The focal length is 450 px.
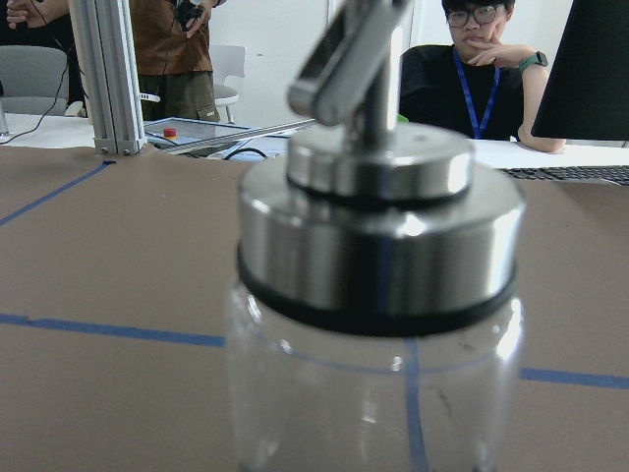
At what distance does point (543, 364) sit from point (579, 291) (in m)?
0.11

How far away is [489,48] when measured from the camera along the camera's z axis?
126.6 centimetres

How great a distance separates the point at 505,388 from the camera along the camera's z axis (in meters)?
0.27

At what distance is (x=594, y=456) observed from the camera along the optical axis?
0.23 meters

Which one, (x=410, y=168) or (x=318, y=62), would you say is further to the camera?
(x=410, y=168)

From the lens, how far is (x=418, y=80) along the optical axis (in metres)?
1.37

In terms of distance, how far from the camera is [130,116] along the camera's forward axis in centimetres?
62.6

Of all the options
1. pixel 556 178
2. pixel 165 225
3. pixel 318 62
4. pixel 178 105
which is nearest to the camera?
pixel 318 62

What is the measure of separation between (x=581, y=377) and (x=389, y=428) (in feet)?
0.44

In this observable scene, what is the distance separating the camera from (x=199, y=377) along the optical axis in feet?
0.87

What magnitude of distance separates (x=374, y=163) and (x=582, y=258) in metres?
0.29

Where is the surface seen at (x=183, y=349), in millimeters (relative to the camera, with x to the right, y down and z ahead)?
(-84, 73, 288)

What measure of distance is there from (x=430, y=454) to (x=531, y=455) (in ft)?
0.17

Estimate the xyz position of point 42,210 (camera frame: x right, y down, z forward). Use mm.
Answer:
(-288, -25, 478)

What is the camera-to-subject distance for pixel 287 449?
0.22m

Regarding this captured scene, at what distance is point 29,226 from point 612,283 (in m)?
0.53

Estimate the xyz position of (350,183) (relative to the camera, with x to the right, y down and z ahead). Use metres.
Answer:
(0.018, -0.027, 0.242)

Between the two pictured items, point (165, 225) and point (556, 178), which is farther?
point (556, 178)

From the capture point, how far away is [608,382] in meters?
0.27

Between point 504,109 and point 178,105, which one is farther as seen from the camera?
point 178,105

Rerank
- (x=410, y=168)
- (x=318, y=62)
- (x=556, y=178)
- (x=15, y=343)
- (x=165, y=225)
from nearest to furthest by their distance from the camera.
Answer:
(x=318, y=62), (x=410, y=168), (x=15, y=343), (x=165, y=225), (x=556, y=178)

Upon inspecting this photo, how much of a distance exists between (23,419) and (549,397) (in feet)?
0.94

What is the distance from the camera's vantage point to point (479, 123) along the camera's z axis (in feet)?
4.36
